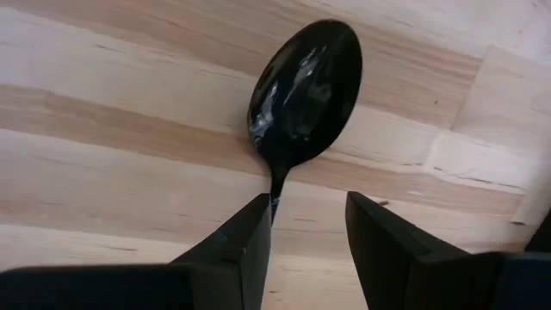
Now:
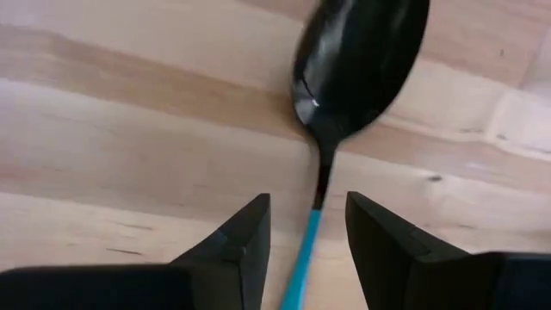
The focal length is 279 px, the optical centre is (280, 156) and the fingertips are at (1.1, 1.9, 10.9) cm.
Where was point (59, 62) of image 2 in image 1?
[53, 114]
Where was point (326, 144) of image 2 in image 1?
[278, 170]
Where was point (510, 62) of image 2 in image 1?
[443, 110]
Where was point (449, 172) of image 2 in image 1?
[394, 197]
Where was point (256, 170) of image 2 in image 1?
[220, 199]
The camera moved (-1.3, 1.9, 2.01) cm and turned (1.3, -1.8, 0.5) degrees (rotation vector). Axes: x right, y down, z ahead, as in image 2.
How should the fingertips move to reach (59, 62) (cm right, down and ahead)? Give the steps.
In image 1: (53, 114)
Lens distortion: small
Without the rotation = (53, 114) rotated by (-1.3, 1.8, -0.5) degrees = (68, 123)
Shift in y = 123 - 62 = 61 px
Pixels from centre = 123 - 156 = -33 px
Depth = (focal length · move down - pixels from centre · move ahead) / shift = (279 · 1.9 - (-33) · 2.01) / 61 = (530.1 - (-66.33)) / 61 = 596.43 / 61 = 9.8 cm
Right of the camera = (x - centre x) · depth / focal length = (59 - 280) · 9.8 / 279 = -7.8 cm
Down from the camera = (y - centre y) · depth / focal length = (62 - 156) · 9.8 / 279 = -3.3 cm
From the fingertips = (right, down, depth) - fingertips = (-7.8, -3.3, 9.8) - (1.1, 1.9, 10.9) = (-8.9, -5.2, -1.1) cm
Between the fingers? no
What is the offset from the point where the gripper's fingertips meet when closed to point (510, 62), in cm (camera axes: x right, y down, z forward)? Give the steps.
In image 1: (443, 110)
Lens distortion: small
Without the rotation = (443, 110) rotated by (-1.3, 1.8, -0.5) degrees = (454, 114)
Shift in x = 454 - 510 = -56 px
Pixels from centre = 454 - 280 = 174 px
Depth = (focal length · move right - pixels from centre · move ahead) / shift = (279 · (-1.3) - 174 · 2.01) / (-56) = (-362.7 - 349.74) / (-56) = -712.44 / (-56) = 12.7 cm
Right of the camera ≈ 10.7 cm
Down from the camera ≈ -4.3 cm
From the fingertips = (right, down, depth) - fingertips = (10.7, -4.3, 12.7) - (1.1, 1.9, 10.9) = (9.6, -6.2, 1.8) cm
Between the fingers? no
